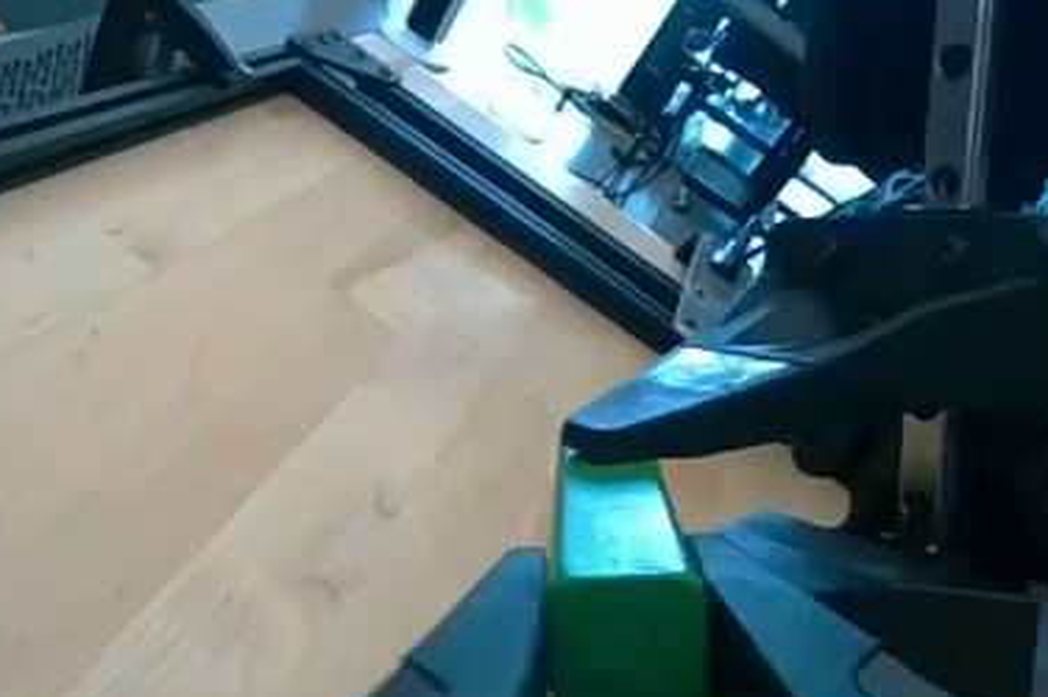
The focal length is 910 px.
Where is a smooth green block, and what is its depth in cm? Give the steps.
Pixel: (628, 589)
Opposite edges: (547, 630), (706, 630)
Apparent span = 706 - 547 = 159 px
Real span ~ 1.5 cm
Distance from the camera = focal length * real span / apparent span = 910 * 1.5 / 159 = 8.6 cm
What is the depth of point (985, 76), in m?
0.15
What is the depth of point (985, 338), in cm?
13.9
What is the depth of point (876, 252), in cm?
15.8
